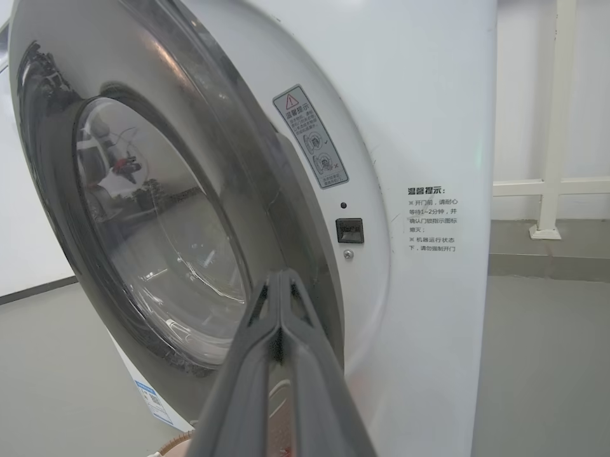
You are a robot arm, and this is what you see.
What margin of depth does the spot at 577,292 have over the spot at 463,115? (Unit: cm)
61.8 cm

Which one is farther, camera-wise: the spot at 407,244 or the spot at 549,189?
The spot at 549,189

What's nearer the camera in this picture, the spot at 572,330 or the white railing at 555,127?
The spot at 572,330

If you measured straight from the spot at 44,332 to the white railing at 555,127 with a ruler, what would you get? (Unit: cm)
163.8 cm

